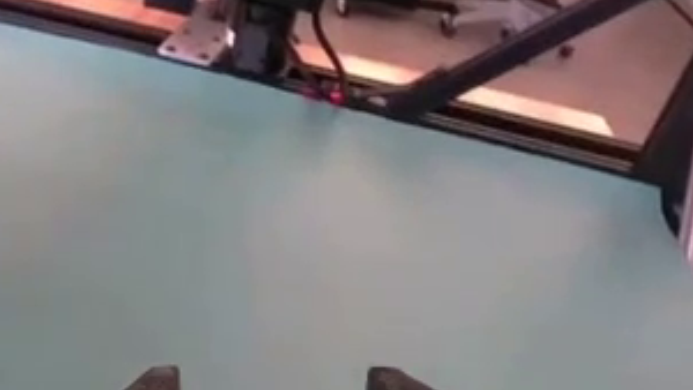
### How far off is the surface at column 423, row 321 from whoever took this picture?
I'd estimate 17.9 in.

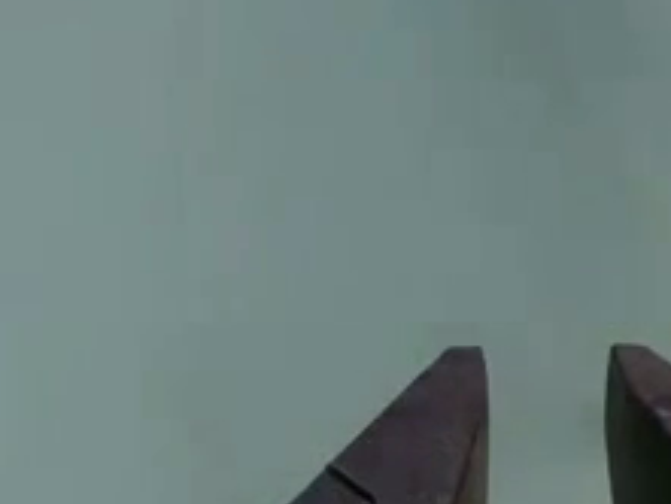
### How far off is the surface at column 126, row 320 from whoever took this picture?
I'd estimate 11.7 in.

